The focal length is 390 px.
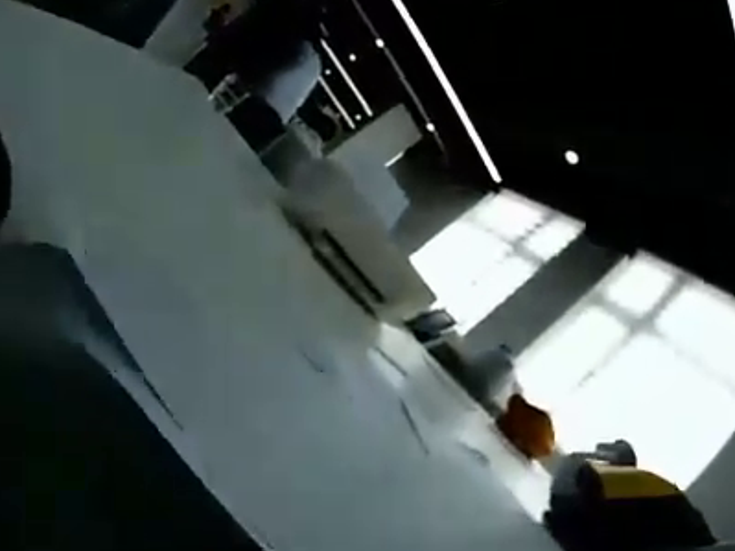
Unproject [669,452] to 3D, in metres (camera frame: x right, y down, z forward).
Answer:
(1.756, 1.106, 1.644)

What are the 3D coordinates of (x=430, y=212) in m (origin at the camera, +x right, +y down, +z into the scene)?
(0.858, -0.874, 5.333)

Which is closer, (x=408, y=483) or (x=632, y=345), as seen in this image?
(x=408, y=483)

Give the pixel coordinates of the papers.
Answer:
(181,192)

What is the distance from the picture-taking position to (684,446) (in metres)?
1.595

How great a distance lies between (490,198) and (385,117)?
203.2cm

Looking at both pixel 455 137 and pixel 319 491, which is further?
pixel 455 137

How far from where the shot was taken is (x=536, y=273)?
11.073 ft

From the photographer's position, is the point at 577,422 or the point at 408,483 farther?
the point at 577,422

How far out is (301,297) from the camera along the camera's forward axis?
0.445m

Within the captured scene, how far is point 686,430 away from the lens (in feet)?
5.419

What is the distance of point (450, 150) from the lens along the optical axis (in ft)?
17.881

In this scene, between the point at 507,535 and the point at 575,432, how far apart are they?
2.338 metres

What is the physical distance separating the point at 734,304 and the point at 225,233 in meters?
3.157

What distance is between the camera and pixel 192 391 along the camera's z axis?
0.155 m

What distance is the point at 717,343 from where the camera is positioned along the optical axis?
1.825m

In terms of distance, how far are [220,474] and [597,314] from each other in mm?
3177

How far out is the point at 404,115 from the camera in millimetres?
5473
